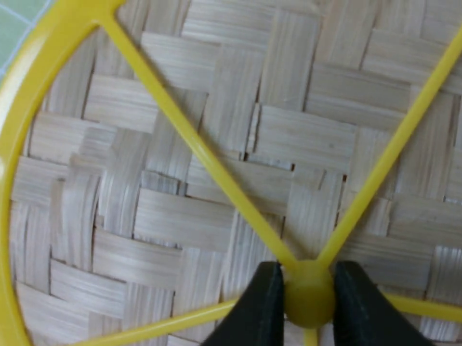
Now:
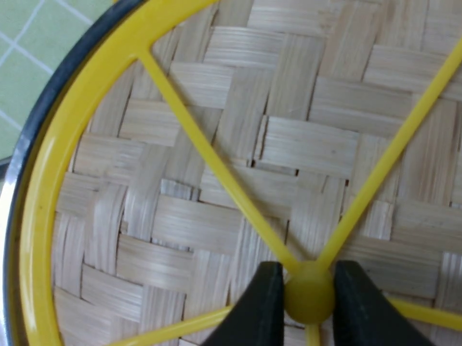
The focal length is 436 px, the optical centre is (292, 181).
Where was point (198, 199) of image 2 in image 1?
[185, 194]
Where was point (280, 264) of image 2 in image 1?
on the gripper
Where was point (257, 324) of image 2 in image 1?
on the gripper
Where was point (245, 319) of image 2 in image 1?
on the gripper
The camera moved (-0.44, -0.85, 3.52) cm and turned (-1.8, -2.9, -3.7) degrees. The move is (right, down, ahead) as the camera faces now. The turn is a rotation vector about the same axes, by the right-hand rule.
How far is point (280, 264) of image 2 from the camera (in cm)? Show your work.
Same point in image 1: it moves with the camera, so can't triangulate
Estimated depth ≈ 11.2 cm
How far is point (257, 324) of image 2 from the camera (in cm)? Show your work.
Same point in image 1: it moves with the camera, so can't triangulate
Estimated depth ≈ 8.4 cm
